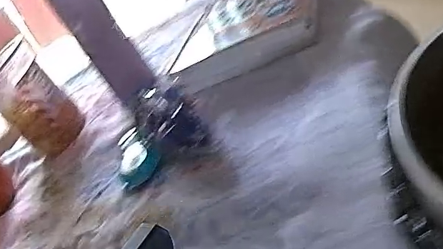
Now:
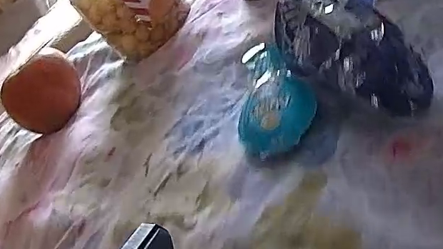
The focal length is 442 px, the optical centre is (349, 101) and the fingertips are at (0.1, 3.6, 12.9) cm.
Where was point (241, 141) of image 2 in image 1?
[120, 184]
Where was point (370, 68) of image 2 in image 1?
[173, 128]
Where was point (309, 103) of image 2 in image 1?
[154, 156]
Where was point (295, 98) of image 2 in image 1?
[147, 154]
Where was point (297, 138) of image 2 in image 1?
[148, 175]
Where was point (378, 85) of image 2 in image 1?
[177, 138]
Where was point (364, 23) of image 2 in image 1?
[172, 105]
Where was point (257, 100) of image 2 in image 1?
[128, 159]
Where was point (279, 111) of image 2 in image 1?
[138, 163]
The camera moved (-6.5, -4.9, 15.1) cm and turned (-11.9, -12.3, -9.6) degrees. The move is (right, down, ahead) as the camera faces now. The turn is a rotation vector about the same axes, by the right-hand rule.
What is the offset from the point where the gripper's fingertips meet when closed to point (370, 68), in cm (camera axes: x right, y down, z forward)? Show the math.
Same point in image 1: (173, 128)
Lens distortion: too large to triangulate
Estimated depth ≈ 16.8 cm
Right of the camera = (x − centre x) × depth / focal length = (370 − 349) × 16.8 / 442 = 0.8 cm
Down from the camera = (y − centre y) × depth / focal length = (68 − 101) × 16.8 / 442 = -1.3 cm
From the fingertips = (right, down, depth) − fingertips = (0.8, -1.3, 16.8) − (0.1, 3.6, 12.9) = (0.7, -4.9, 3.9) cm
If I closed now, would that point be between the fingertips? no
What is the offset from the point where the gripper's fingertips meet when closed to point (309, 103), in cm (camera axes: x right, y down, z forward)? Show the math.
Same point in image 1: (154, 156)
Lens distortion: large, but it has little effect on this depth
Corrected for the turn = (154, 156) rotated by (11.9, 12.3, 9.6) degrees = (260, 40)
Parallax in y = 40 − 103 = -63 px
Pixels from centre = 40 − 101 = -61 px
Depth = (focal length × move down − pixels from centre × move ahead) / parallax = (442 × (-4.9) − (-61) × 15.1) / (-63) = (-2165.8 − (-921.1)) / (-63) = -1244.7 / (-63) = 19.8 cm
Right of the camera = (x − centre x) × depth / focal length = (309 − 349) × 19.8 / 442 = -1.8 cm
Down from the camera = (y − centre y) × depth / focal length = (103 − 101) × 19.8 / 442 = 0.1 cm
From the fingertips = (right, down, depth) − fingertips = (-1.8, 0.1, 19.8) − (0.1, 3.6, 12.9) = (-1.9, -3.5, 6.9) cm
If I closed now, would that point be between the fingertips? no
